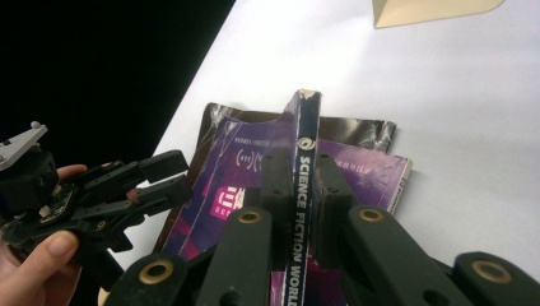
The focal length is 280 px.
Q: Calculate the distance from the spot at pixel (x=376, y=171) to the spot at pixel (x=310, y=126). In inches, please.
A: approx. 3.6 in
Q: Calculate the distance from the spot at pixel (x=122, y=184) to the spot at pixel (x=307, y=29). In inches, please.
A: approx. 9.5 in
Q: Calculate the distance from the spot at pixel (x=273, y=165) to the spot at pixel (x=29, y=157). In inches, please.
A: approx. 9.1 in
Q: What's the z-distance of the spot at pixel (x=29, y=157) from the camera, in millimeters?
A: approx. 221 mm
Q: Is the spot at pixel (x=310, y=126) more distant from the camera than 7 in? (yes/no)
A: no
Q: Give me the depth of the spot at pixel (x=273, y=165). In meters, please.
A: approx. 0.097 m
